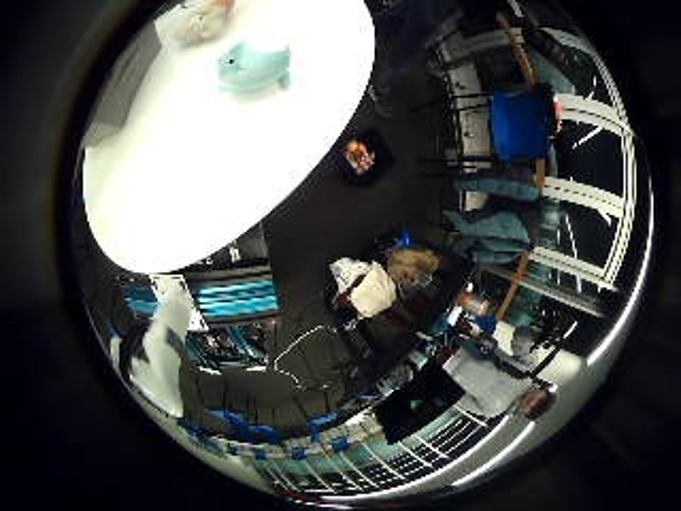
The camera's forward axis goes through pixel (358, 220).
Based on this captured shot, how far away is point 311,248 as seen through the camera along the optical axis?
1.102 metres

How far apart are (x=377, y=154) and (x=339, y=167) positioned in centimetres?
28.1

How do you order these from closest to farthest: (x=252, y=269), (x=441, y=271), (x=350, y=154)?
1. (x=252, y=269)
2. (x=350, y=154)
3. (x=441, y=271)

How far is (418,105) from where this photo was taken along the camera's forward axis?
1.324m

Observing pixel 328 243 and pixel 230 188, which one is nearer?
pixel 230 188

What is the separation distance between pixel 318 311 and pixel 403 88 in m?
2.192

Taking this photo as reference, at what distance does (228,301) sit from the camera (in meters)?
0.297

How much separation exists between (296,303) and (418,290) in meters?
1.038

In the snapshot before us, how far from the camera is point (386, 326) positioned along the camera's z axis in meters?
1.577

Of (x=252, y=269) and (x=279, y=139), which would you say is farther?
(x=252, y=269)

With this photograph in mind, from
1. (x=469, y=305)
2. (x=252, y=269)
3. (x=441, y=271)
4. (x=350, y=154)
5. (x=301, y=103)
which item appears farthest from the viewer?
(x=441, y=271)

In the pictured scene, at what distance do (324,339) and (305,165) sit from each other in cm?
174.5

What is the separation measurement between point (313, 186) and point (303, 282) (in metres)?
0.719

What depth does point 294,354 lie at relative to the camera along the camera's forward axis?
1.235 meters

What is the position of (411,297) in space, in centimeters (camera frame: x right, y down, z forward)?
(44.8, 69.3, 126.9)

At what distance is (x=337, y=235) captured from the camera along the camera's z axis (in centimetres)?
118.1

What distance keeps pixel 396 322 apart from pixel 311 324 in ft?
2.493

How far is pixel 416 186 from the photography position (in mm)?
1498

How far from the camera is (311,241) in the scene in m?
1.093

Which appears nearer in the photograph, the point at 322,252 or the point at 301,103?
the point at 301,103

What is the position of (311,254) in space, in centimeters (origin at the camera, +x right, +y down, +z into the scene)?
(-35.6, 26.4, 111.0)

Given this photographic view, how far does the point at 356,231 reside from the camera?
125.4 cm

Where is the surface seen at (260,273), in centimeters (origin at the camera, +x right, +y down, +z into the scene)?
(-24.8, 13.8, 34.0)
